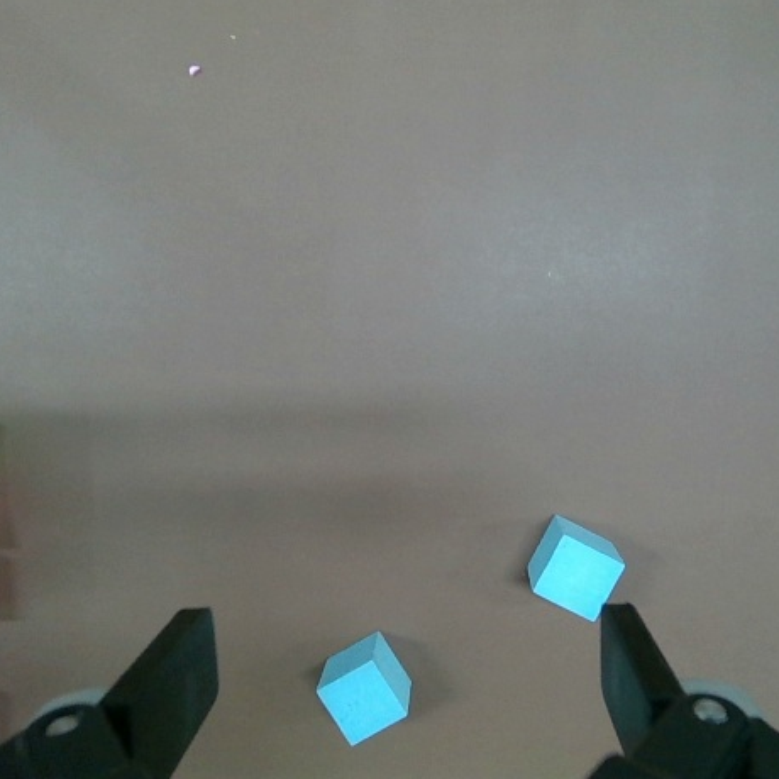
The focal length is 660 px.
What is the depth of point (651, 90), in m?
0.58
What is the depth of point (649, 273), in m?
0.60
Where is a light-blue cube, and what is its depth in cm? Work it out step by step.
Position in the image: (364, 690)
Edges: (344, 651), (386, 726)
Apparent span = sqrt((386 - 344)^2 + (726 - 651)^2) = 86 px
Physical span ≈ 7.6 cm
Distance from the camera = focal length * physical span / apparent span = 660 * 7.6 / 86 = 58.3 cm
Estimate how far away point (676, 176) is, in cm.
58.9
